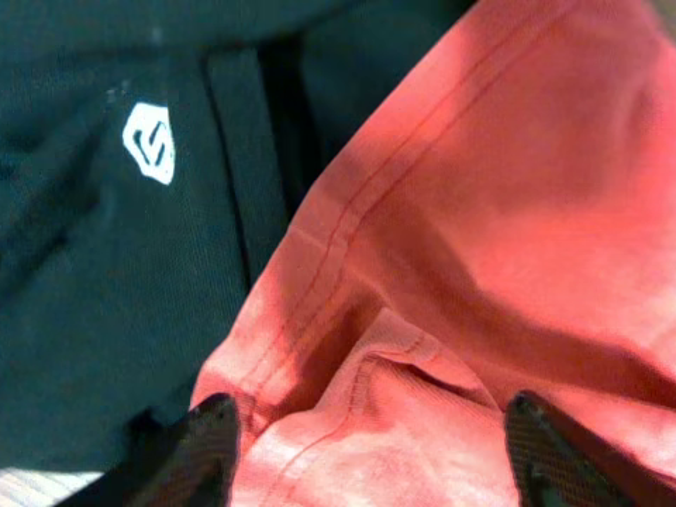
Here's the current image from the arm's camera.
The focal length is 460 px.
The direct distance between the surface at x=592, y=268 and the surface at x=10, y=123 works out to 18.4 cm.
The camera is separated from the surface at x=447, y=109 by 13.7 cm.
The surface at x=335, y=259 lies at roughly 13.2 cm from the camera.
The distance from the camera to the surface at x=592, y=268 is 14.2 cm.
